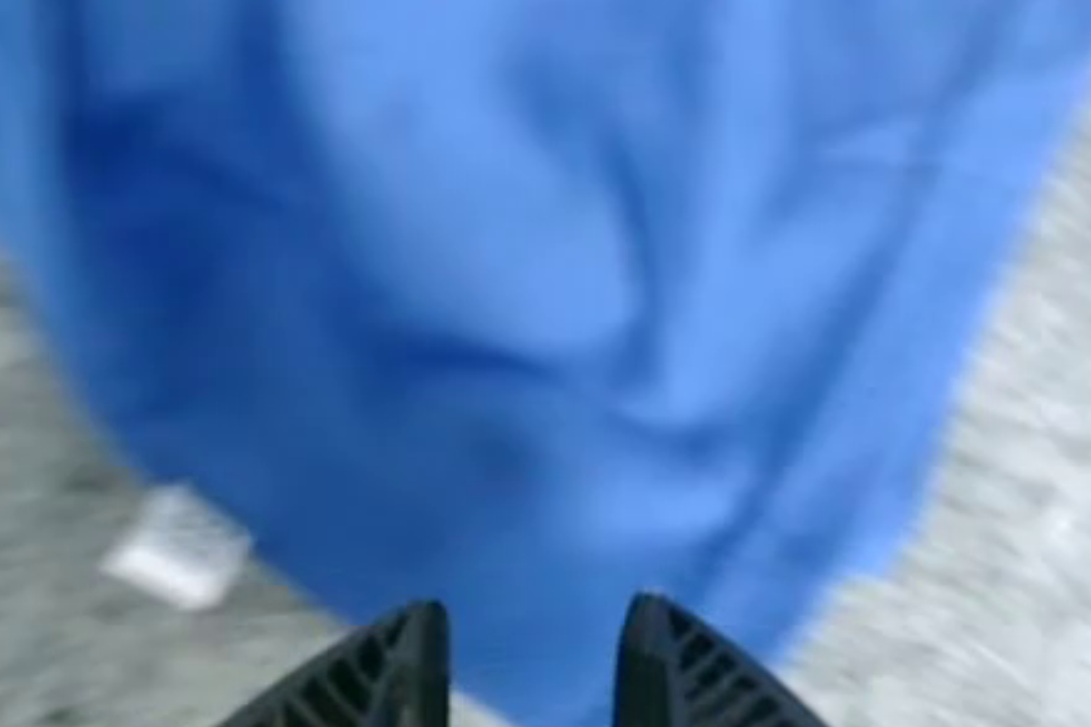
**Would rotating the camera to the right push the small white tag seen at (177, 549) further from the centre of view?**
yes

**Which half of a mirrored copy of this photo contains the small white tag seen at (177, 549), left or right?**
right

